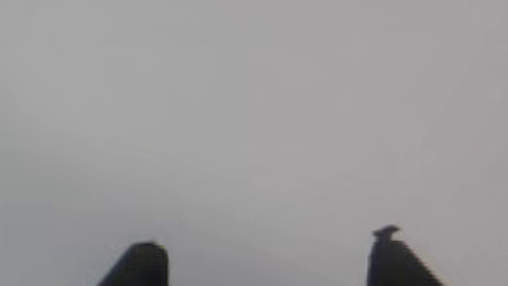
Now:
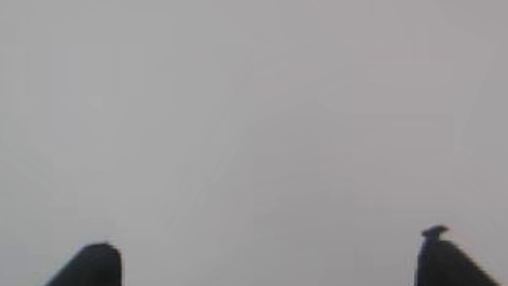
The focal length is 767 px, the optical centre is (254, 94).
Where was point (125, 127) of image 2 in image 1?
[42, 209]
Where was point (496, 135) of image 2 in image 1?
[454, 175]
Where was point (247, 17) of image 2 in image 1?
[170, 68]
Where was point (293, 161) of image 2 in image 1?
[233, 228]
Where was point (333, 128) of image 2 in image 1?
[275, 186]
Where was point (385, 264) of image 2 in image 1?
out of view
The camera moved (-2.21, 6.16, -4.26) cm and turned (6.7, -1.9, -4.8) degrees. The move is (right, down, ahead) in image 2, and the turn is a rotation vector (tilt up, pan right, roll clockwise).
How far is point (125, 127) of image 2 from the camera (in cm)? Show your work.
Same point in image 1: (42, 209)
Lens distortion: small
Without the rotation = (42, 209) rotated by (-6.7, 1.9, 4.8) degrees = (52, 284)
Disparity in y = 284 - 127 = 157 px
Pixels from centre = 284 - 94 = 190 px
Depth = (focal length · move down - pixels from centre · move ahead) / disparity = (767 · 6.16 - 190 · (-4.26)) / 157 = (4724.72 - (-809.4)) / 157 = 5534.12 / 157 = 35.2 cm
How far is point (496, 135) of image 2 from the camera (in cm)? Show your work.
Same point in image 1: (454, 175)
Lens distortion: small
Without the rotation = (454, 175) rotated by (-6.7, 1.9, 4.8) degrees = (474, 287)
Disparity in y = 287 - 135 = 152 px
Pixels from centre = 287 - 94 = 193 px
Depth = (focal length · move down - pixels from centre · move ahead) / disparity = (767 · 6.16 - 193 · (-4.26)) / 152 = (4724.72 - (-822.18)) / 152 = 5546.9 / 152 = 36.5 cm
